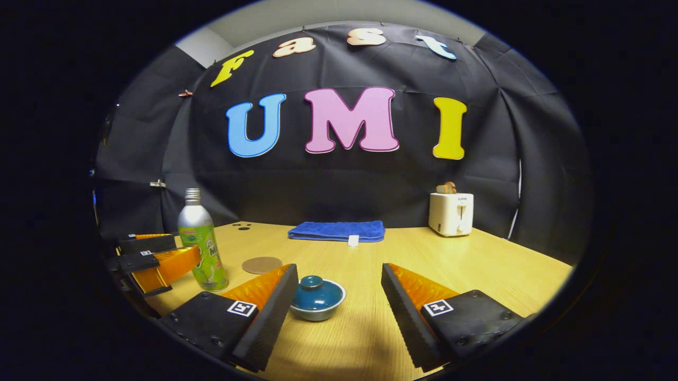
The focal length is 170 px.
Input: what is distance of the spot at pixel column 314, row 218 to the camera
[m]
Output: about 0.66 meters
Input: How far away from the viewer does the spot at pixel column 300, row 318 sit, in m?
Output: about 0.14 meters
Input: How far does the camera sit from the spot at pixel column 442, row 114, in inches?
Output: about 18 inches
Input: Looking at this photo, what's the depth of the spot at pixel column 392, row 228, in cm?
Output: about 62 centimeters
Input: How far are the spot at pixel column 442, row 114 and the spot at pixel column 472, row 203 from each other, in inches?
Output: about 14 inches
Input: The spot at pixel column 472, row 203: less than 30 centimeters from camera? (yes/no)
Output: no
